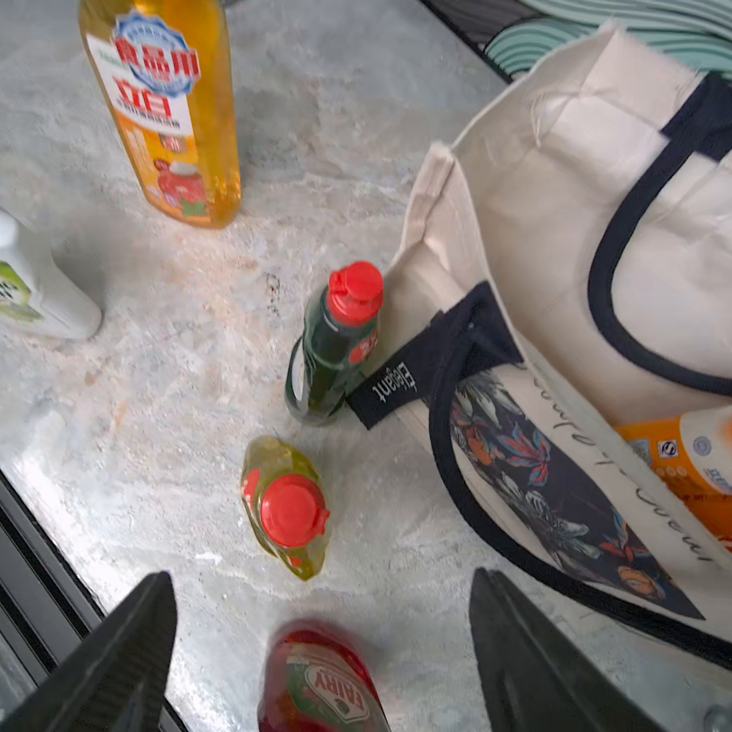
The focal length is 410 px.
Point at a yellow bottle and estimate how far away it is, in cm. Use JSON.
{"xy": [155, 44], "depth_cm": 25.5}
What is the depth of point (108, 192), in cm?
43.3
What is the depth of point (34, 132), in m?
0.441
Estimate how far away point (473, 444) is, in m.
0.334
